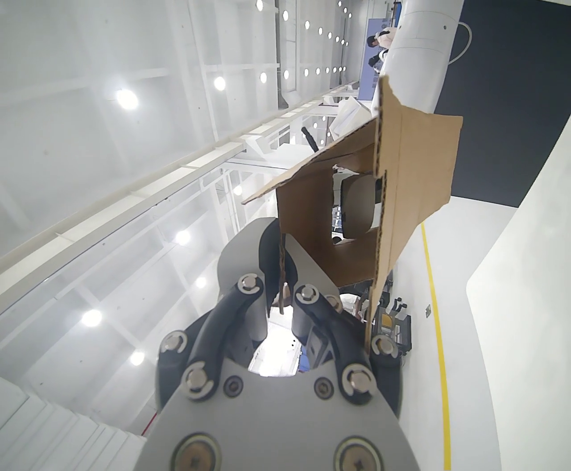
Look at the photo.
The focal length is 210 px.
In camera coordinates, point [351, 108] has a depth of 116 centimetres.
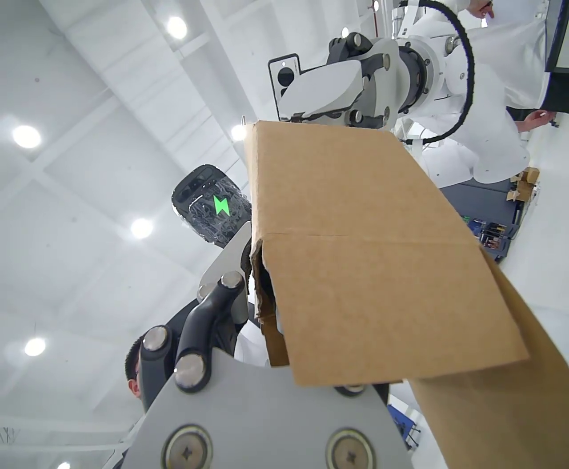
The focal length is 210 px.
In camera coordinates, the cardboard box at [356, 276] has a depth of 7 centimetres.
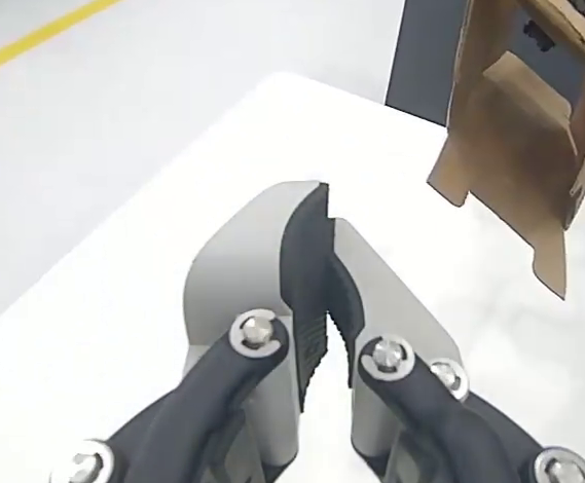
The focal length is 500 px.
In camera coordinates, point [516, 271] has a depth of 57 centimetres.
